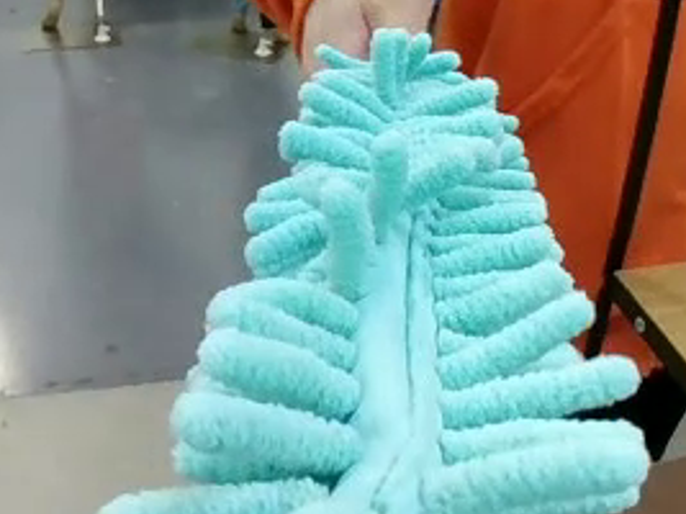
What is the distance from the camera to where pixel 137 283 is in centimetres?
222.2

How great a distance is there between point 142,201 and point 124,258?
0.927 feet

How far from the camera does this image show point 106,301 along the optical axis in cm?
216.7

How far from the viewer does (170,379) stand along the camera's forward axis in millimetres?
1961

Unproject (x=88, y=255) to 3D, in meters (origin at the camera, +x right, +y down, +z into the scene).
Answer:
(-0.649, 0.003, 2.318)

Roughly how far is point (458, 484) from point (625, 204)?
1.222 feet

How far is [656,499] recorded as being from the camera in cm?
54.7

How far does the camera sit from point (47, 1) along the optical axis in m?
3.851

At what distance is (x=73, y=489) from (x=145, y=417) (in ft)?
0.763

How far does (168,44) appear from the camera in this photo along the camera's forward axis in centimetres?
349.2

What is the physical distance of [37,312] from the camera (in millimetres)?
2103

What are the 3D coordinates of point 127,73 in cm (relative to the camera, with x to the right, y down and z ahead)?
(-78.3, -65.9, 326.1)

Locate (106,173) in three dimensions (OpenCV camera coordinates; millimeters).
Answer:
(-693, -239, 2659)

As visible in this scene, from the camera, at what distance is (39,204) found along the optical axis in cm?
249.9

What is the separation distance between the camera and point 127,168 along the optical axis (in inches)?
105.66

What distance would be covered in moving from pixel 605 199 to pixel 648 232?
0.186 ft

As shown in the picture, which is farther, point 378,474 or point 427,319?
point 427,319

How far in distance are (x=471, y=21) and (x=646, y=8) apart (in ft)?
0.438

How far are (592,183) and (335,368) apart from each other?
630 millimetres
